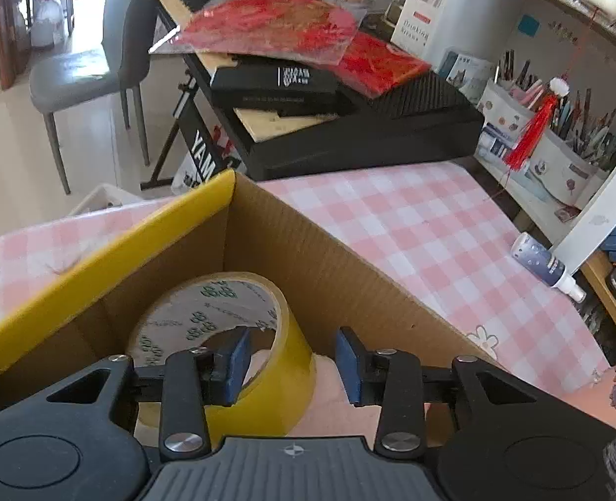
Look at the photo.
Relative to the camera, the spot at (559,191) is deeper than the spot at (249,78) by 76 mm.
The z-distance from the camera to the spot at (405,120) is 445 mm.
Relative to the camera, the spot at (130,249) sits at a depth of 157 mm.
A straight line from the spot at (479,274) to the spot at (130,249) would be 335 mm long.
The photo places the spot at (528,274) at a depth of 378 mm.
